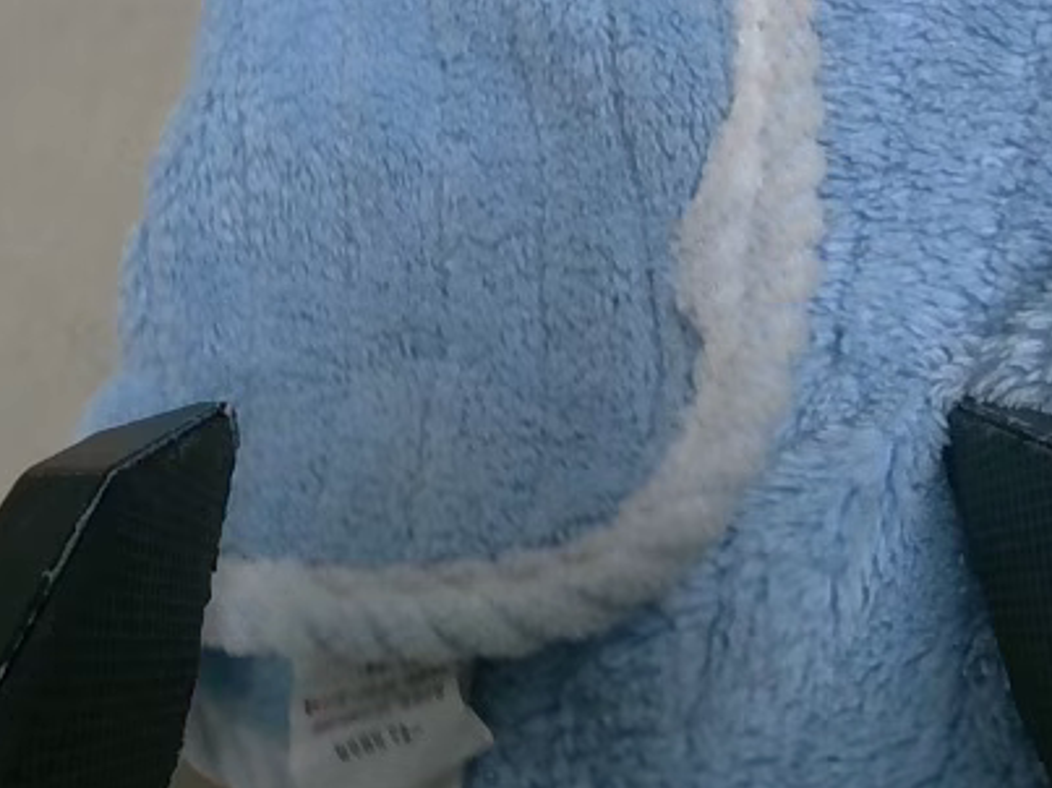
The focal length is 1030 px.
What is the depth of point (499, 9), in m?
0.12
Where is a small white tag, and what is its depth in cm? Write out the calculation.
Position in the image: (387, 729)
Endpoints: (291, 735), (492, 735)
Span in the image = 492 - 291 = 201 px
Actual span: about 1.8 cm
Distance from the camera = focal length * actual span / span in the image = 1030 * 1.8 / 201 = 9.2 cm
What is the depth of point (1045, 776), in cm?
8.2
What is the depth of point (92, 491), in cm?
7.2
